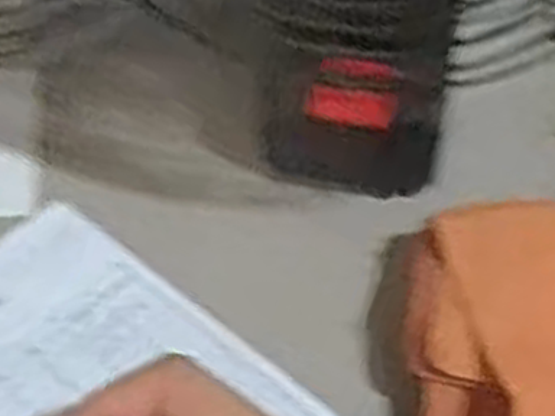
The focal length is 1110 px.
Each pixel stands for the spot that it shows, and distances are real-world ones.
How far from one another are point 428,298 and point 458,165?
9.7 cm

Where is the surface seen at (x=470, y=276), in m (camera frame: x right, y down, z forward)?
(0.069, 0.025, 0.390)

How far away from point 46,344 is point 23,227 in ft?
0.200

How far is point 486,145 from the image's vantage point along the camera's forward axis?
0.478 metres

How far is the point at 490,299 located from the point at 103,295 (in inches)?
5.82

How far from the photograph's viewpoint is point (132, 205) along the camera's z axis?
0.465 metres

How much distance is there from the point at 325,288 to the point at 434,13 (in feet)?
0.388

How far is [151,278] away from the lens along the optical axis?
43.8 centimetres

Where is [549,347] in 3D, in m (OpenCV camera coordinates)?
(0.094, 0.048, 0.372)

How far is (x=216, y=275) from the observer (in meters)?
0.453

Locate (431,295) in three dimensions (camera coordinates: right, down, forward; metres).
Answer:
(0.054, 0.031, 0.386)

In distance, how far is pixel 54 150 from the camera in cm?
48.0

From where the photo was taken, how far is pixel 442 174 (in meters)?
0.461

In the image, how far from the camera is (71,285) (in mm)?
430

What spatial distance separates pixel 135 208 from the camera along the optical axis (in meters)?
0.463

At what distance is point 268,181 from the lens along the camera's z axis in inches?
18.37
